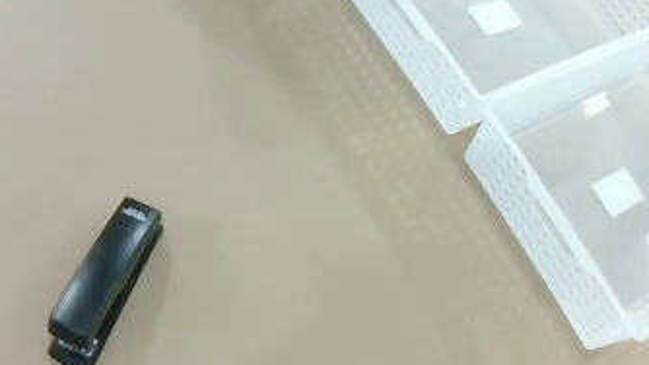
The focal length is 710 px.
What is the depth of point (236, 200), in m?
0.531
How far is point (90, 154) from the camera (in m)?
0.527
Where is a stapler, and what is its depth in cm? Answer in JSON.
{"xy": [105, 284], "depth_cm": 43.4}
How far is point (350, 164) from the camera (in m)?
0.559
